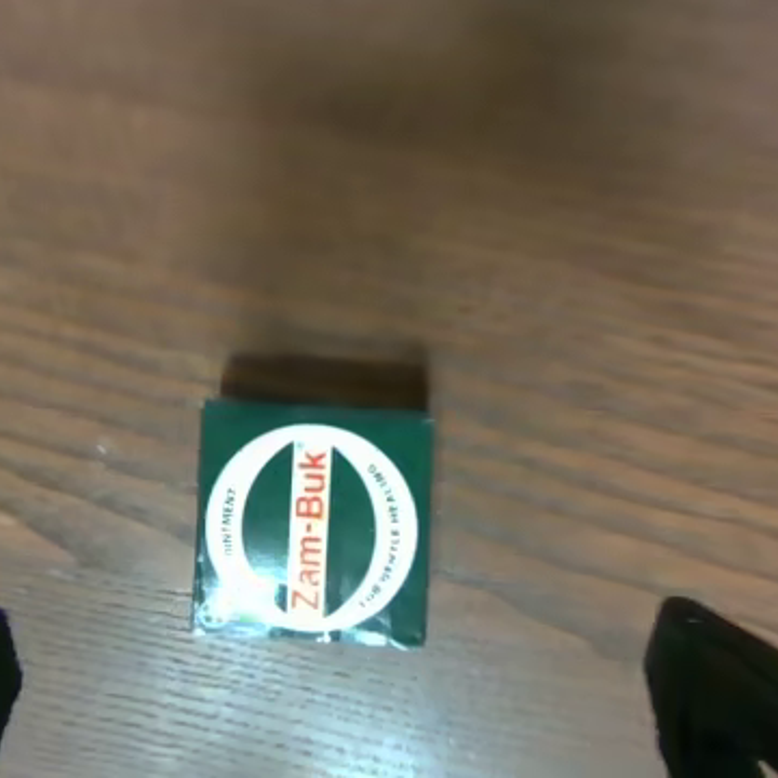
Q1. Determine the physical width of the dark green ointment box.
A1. 6.1 centimeters

